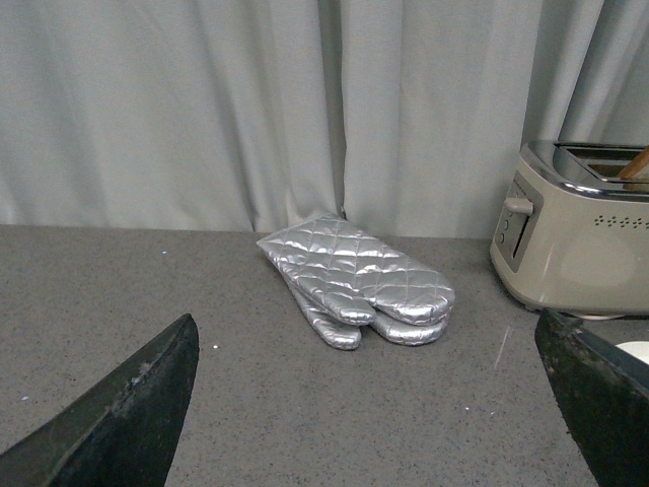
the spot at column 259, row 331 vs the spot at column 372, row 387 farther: the spot at column 259, row 331
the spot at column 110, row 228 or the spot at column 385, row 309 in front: the spot at column 385, row 309
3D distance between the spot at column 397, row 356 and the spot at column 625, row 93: 507 mm
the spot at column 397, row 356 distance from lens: 465 mm
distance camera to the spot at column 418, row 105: 569 mm
